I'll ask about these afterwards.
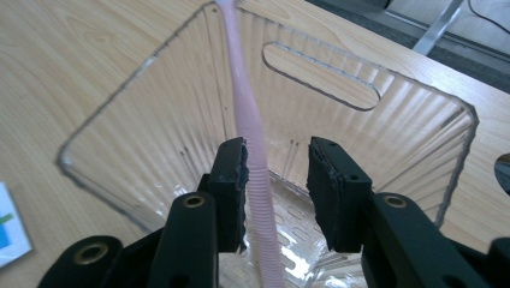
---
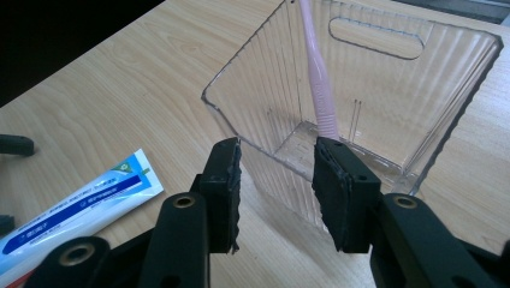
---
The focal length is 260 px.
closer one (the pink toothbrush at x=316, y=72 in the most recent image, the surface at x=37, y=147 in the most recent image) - The pink toothbrush at x=316, y=72 in the most recent image.
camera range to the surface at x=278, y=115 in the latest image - 21.1 centimeters.
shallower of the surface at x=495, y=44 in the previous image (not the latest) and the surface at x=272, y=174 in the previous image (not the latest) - The surface at x=272, y=174 in the previous image (not the latest).
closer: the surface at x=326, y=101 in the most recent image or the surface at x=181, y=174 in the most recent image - The surface at x=326, y=101 in the most recent image.
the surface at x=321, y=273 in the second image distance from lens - 17.6 centimeters.
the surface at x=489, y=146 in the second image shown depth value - 19.9 centimeters.
